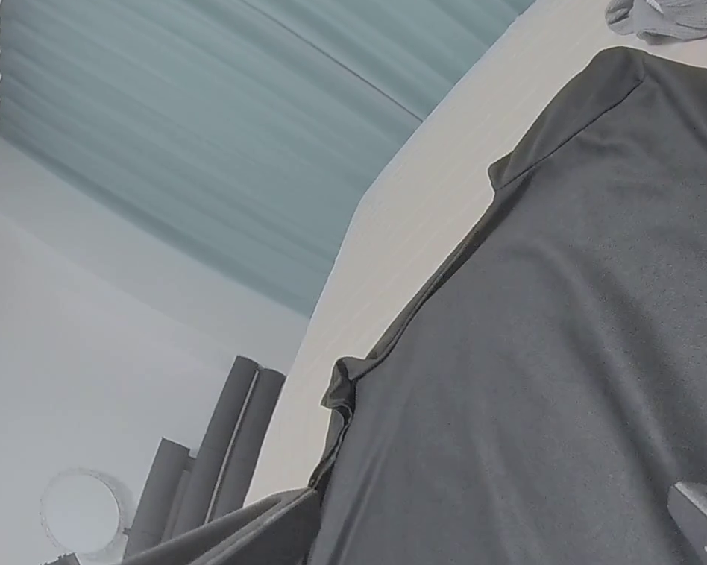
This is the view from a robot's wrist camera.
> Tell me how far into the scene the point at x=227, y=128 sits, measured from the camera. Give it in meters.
Roughly 1.905 meters
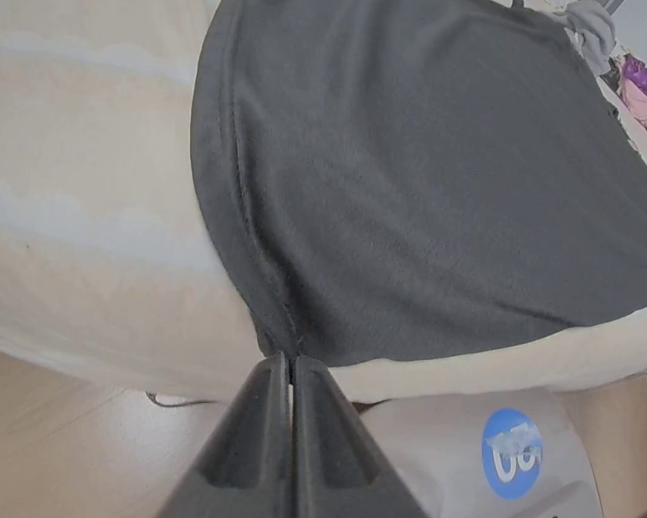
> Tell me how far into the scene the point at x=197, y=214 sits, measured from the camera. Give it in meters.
Roughly 0.100 meters
